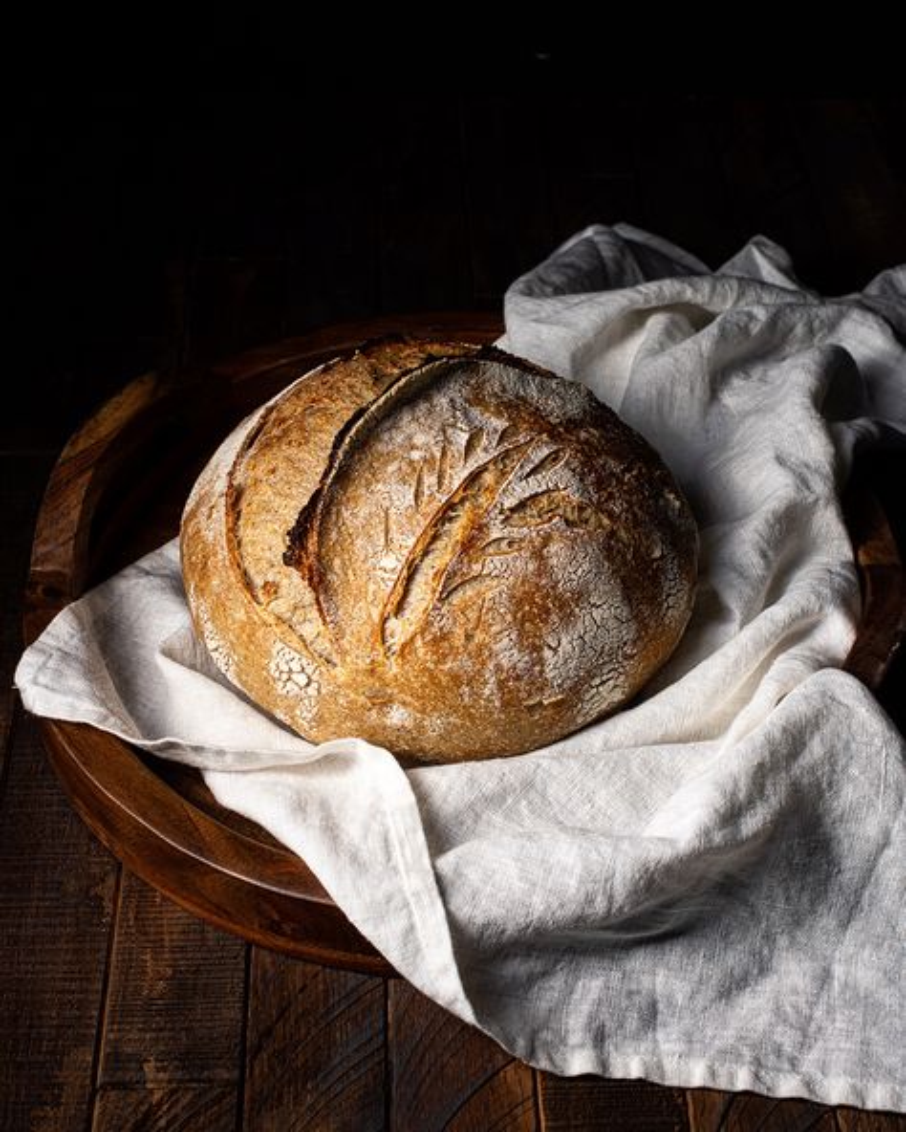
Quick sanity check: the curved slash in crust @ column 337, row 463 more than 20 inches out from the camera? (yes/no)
Yes
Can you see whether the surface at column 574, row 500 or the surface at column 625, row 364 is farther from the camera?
surface at column 625, row 364
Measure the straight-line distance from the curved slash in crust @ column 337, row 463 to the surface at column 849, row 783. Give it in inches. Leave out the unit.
10
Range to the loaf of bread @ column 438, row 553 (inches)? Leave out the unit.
39
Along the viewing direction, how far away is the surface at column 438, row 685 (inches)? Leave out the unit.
38
